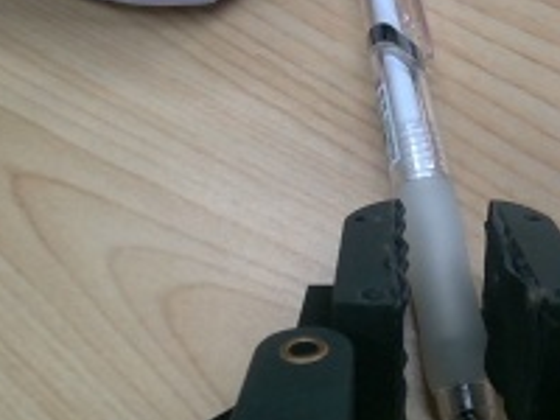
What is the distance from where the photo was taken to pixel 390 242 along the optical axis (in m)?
0.080

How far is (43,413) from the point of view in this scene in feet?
0.370

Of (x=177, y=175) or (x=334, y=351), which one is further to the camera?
(x=177, y=175)

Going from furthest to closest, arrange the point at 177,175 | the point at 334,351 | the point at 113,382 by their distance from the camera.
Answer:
the point at 177,175
the point at 113,382
the point at 334,351

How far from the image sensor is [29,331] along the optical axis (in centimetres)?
12.2

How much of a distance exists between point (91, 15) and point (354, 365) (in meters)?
0.133

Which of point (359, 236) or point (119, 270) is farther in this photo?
point (119, 270)

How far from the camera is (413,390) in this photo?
0.087 m

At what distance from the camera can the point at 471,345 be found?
3.25 inches

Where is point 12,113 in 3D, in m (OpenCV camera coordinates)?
(-0.059, -0.022, 0.151)

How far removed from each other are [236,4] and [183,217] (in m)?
0.063

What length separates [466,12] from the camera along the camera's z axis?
0.148 meters

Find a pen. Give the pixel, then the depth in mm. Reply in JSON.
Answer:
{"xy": [404, 147], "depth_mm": 100}

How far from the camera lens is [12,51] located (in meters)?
0.162

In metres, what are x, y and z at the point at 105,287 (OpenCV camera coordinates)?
(-0.032, 0.015, 0.124)

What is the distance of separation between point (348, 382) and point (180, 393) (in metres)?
0.057

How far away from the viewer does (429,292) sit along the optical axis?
3.45 inches

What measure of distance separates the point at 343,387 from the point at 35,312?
0.081 metres
